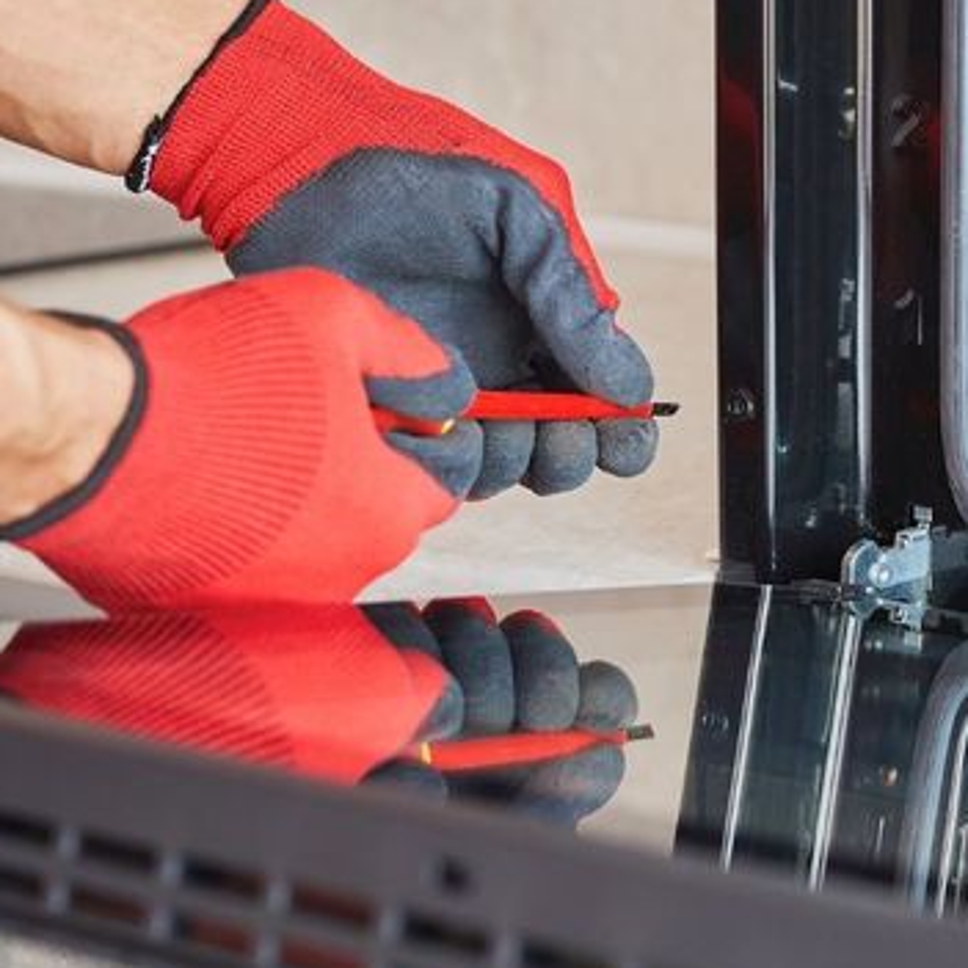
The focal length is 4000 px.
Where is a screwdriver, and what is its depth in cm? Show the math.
Pixel: (525, 412)
Opposite edges: (373, 420), (674, 404)
Size in the image = √((674 - 373)² + (420 - 404)²) = 301 px
Real size ≈ 11.5 cm
Depth = focal length · real size / size in the image = 4000 · 11.5 / 301 = 152.8 cm
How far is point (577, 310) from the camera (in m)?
1.545
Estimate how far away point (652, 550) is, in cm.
180.4
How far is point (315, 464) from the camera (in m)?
1.353
